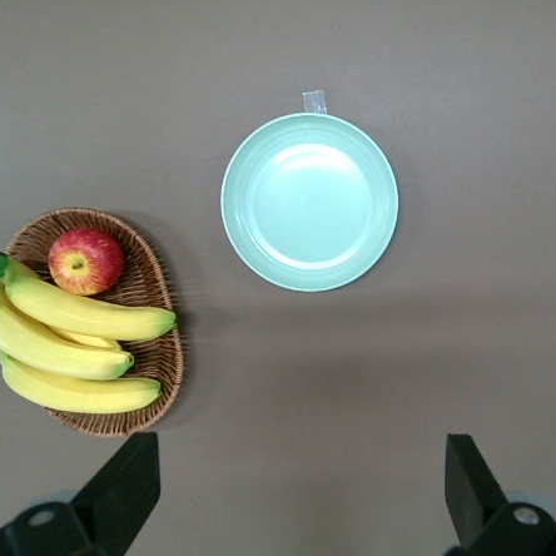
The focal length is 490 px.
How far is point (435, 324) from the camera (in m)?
0.570
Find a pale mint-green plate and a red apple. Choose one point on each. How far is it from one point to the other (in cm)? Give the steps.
Pale mint-green plate: pixel (309, 187), depth ~ 55.5 cm
Red apple: pixel (87, 258), depth ~ 53.1 cm
Difference across the image ~ 25.8 cm
Depth difference = 55.5 - 53.1 = 2.4 cm
Straight-line distance = sqrt(difference across the image**2 + depth difference**2) = sqrt(25.8**2 + 2.4**2) = 25.9 cm
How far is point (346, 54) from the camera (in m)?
0.538
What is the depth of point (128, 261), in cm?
57.5
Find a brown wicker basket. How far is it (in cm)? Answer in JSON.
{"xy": [139, 286], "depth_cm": 57.8}
